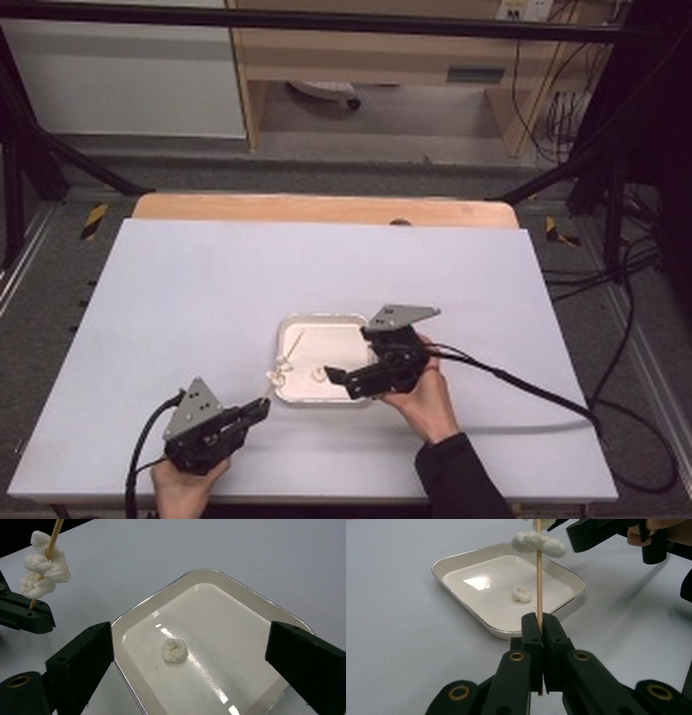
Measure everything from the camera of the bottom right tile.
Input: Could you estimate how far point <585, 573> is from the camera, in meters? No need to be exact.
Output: Roughly 0.29m from the viewpoint.
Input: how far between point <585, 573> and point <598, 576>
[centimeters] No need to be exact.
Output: That's roughly 2cm.
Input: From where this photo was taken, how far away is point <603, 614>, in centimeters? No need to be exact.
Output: Close to 22cm.
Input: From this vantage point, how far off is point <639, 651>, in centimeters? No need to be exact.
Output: About 18cm.
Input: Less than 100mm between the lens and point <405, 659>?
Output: No.
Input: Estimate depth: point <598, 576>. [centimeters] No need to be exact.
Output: Estimated at 29cm.
